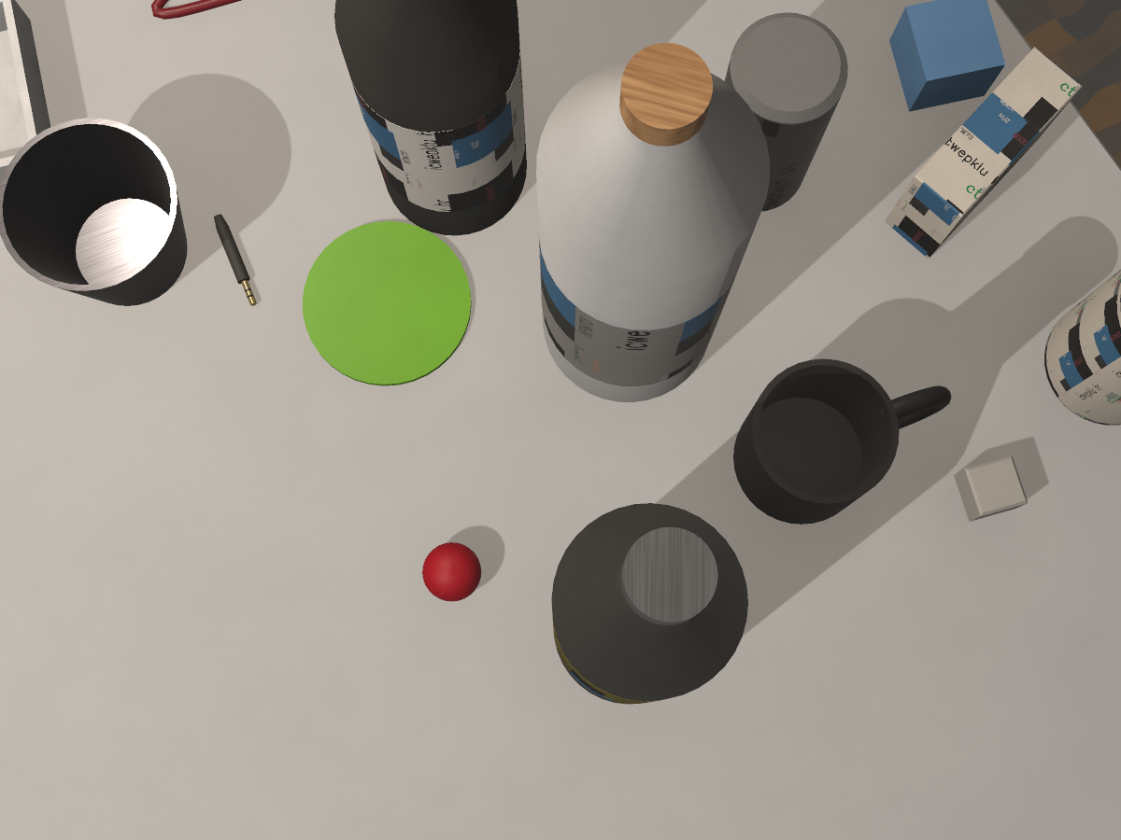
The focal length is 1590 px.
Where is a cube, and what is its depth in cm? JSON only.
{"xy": [945, 51], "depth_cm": 80.9}
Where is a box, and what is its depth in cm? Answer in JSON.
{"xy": [982, 152], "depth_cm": 76.6}
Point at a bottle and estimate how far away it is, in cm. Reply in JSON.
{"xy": [644, 219], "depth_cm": 56.5}
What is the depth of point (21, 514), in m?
0.807
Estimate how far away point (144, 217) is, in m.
0.831
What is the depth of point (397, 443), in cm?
81.3
